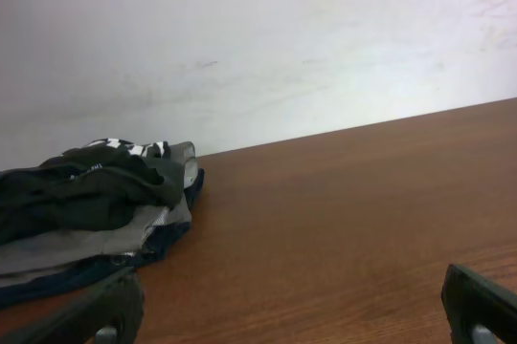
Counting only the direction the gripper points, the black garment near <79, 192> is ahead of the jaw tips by 0.21 meters.
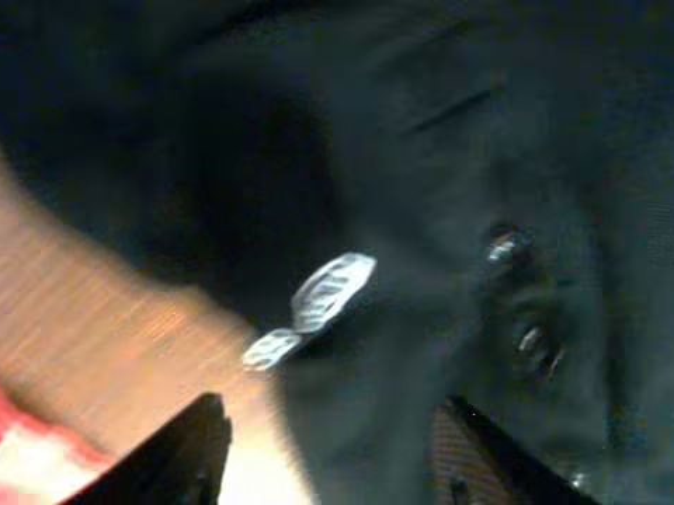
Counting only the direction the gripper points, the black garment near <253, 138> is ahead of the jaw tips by 0.07 meters.
